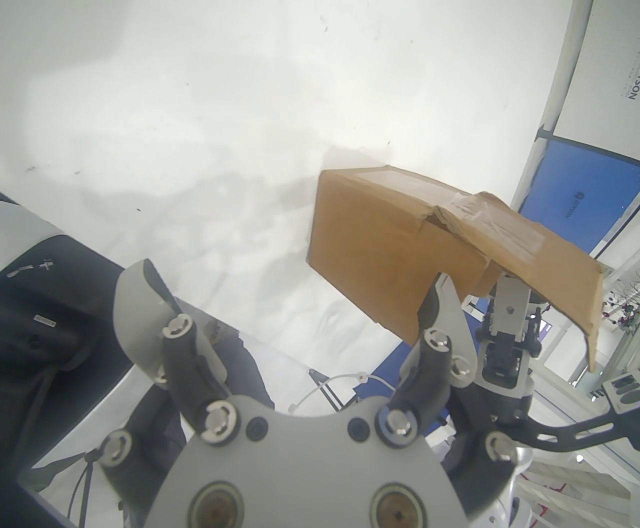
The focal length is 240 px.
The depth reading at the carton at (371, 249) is 5.9 in.
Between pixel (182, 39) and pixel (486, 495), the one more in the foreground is pixel (486, 495).
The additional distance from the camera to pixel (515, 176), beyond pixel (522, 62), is 8.9 in.
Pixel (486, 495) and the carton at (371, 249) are 4.6 in apart.
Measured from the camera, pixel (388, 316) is 6.1 in away.
